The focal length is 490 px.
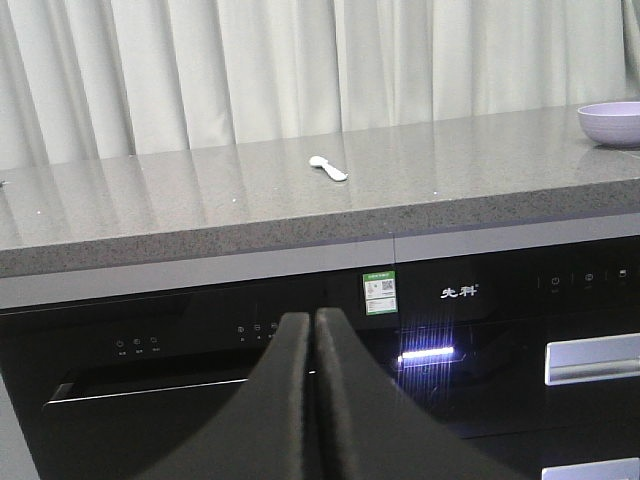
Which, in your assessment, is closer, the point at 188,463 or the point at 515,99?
the point at 188,463

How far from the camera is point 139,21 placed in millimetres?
1173

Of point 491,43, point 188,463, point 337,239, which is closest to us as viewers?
point 188,463

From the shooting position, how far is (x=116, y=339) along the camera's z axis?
2.353 feet

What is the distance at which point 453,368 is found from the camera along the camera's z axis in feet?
2.460

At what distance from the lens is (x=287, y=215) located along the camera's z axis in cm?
66.8

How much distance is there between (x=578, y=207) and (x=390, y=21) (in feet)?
2.327

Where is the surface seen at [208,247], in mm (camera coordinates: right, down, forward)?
(-134, 37, 670)

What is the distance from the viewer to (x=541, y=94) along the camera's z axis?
4.056 ft

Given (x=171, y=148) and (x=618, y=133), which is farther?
(x=171, y=148)

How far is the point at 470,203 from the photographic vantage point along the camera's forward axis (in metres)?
0.649

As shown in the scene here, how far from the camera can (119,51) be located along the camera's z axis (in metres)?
1.193

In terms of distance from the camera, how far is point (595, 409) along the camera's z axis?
77.8 centimetres

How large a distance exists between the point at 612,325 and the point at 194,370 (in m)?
0.614

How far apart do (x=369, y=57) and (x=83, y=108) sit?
0.736 m

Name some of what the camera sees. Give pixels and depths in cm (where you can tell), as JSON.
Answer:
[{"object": "bowl", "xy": [611, 122], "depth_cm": 75.0}, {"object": "spoon", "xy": [327, 167], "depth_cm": 86.1}, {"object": "grey countertop", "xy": [199, 210]}]

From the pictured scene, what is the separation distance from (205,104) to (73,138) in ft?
1.200

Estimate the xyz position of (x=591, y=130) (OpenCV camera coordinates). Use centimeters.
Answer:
(44.3, -14.0, 78.4)
